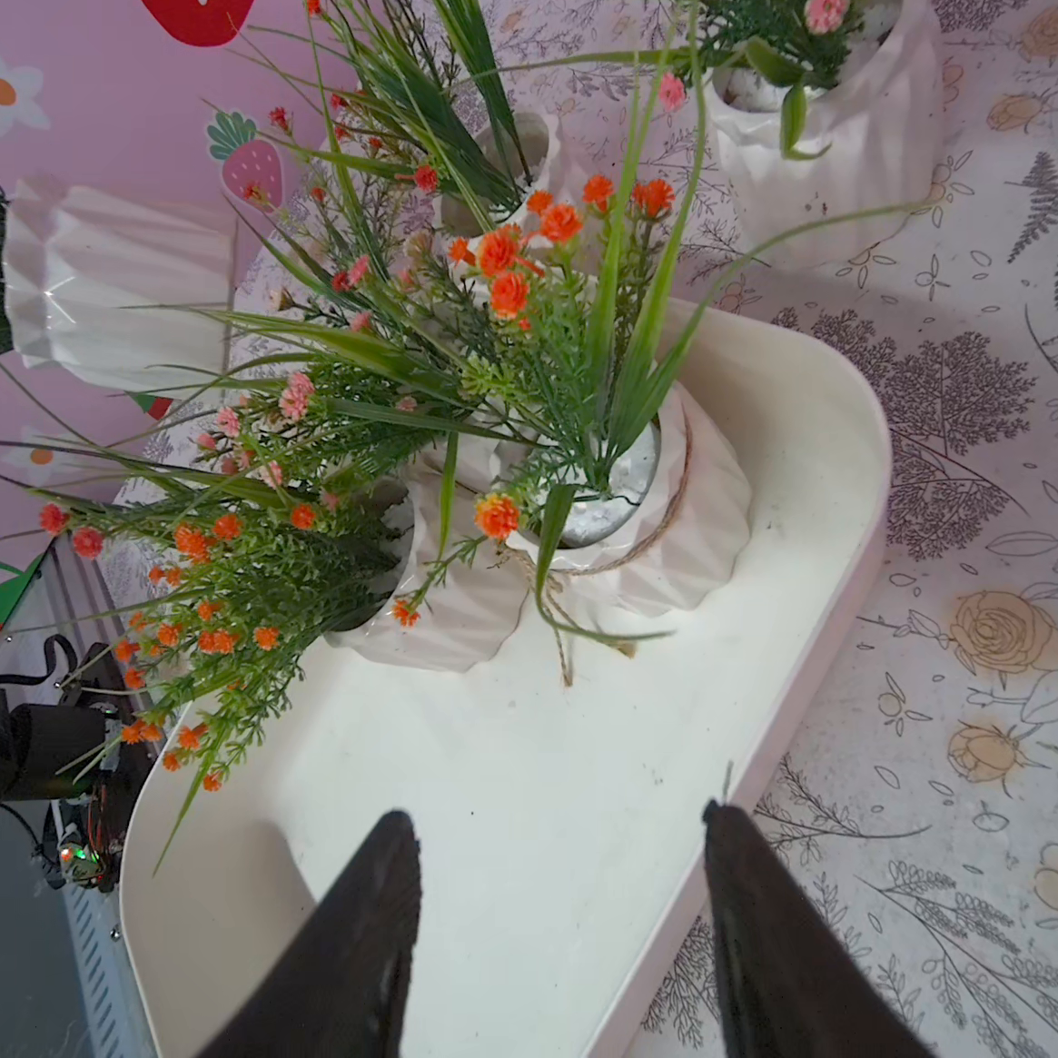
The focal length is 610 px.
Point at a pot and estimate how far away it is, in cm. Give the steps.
Position in the image: (103, 253)
Edge pixels: (98, 384), (132, 198)
Size in pixels = √((132 − 98)² + (384 − 198)²) = 189 px
True size ≈ 7.4 cm
Depth = focal length × true size / size in pixels = 610 × 7.4 / 189 = 23.9 cm
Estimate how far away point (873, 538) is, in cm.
17.8
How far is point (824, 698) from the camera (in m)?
0.238
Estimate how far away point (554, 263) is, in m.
0.140
